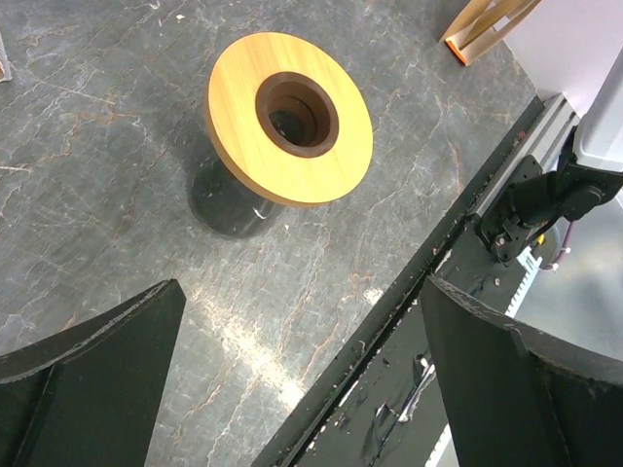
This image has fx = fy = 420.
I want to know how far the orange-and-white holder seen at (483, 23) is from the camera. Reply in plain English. About 0.627 m from the camera.
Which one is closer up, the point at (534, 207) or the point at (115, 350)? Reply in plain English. The point at (115, 350).
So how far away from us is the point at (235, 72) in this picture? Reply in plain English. It's about 0.257 m away.
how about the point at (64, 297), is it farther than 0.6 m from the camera No
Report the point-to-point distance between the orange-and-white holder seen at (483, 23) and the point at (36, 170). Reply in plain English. It's about 0.621 m.
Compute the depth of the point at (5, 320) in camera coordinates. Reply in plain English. The point at (5, 320) sits about 0.286 m away.
